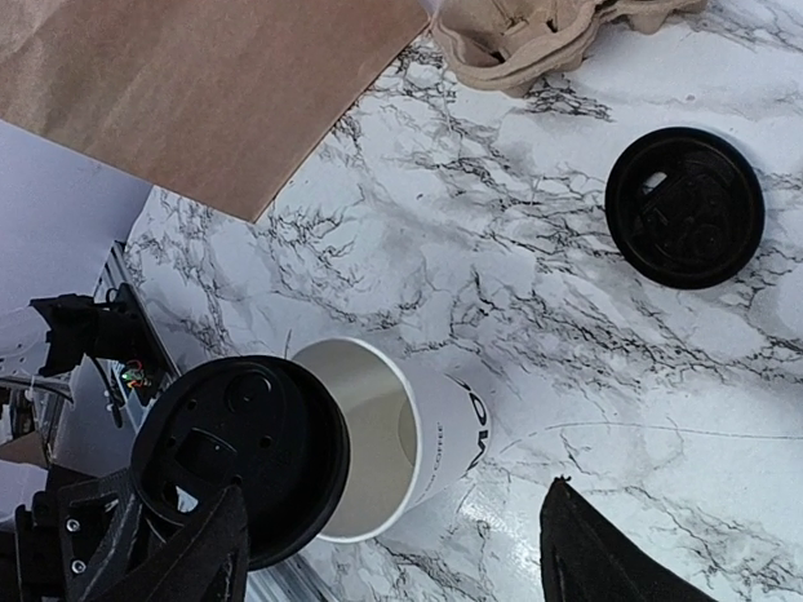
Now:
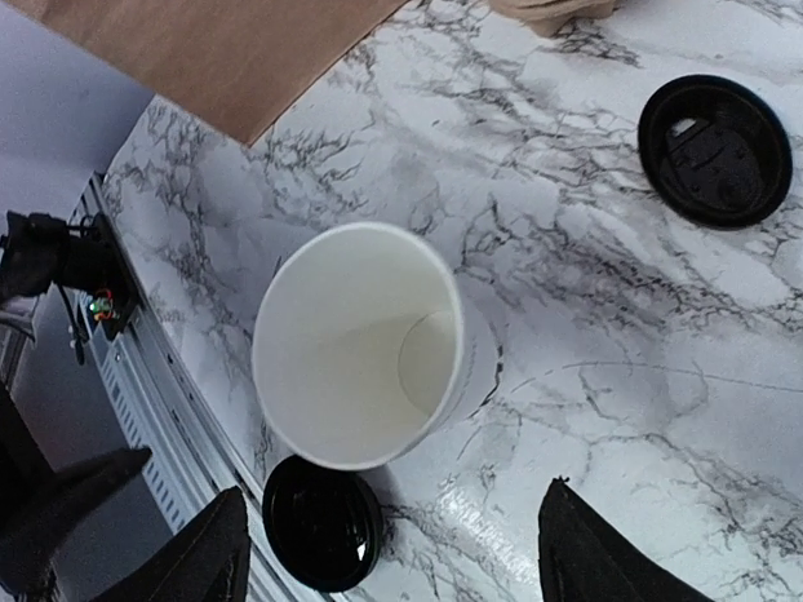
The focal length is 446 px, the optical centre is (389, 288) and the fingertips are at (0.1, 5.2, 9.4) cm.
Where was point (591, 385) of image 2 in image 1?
[572, 444]
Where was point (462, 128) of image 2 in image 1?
[444, 201]
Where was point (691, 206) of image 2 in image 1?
[660, 269]
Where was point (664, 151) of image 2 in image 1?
[636, 210]
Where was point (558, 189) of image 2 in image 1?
[535, 257]
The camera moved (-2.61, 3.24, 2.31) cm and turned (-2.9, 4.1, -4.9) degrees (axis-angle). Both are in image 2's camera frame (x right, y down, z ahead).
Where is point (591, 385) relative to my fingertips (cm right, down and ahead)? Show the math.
Match in image 1: (572, 444)
Lens distortion: large, but it has little effect on this depth
Without the rotation = (572, 444) rotated by (2.9, -4.1, 4.9) degrees = (521, 429)
Shift in x = 521 − 591 = -70 px
Pixels from centre = 521 − 389 = 132 px
Depth = (focal length × move right − pixels from centre × move ahead) / shift = (446 × (-2.61) − 132 × 2.31) / (-70) = (-1164.06 − 304.92) / (-70) = -1468.98 / (-70) = 21.0 cm
Right of the camera ≈ 10.4 cm
Down from the camera ≈ 5.0 cm
From the fingertips = (right, down, depth) − fingertips = (10.4, 5.0, 21.0) − (0.1, 5.2, 9.4) = (10.3, -0.2, 11.6) cm
Would the fingertips close on that exact spot? no
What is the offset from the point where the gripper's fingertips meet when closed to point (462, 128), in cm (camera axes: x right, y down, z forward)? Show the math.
Match in image 1: (444, 201)
Lens distortion: too large to triangulate
Depth ≈ 27.9 cm
Right of the camera ≈ 4.8 cm
Down from the camera ≈ -10.5 cm
From the fingertips = (right, down, depth) − fingertips = (4.8, -10.5, 27.9) − (0.1, 5.2, 9.4) = (4.7, -15.7, 18.5) cm
Would the fingertips close on that exact spot? no
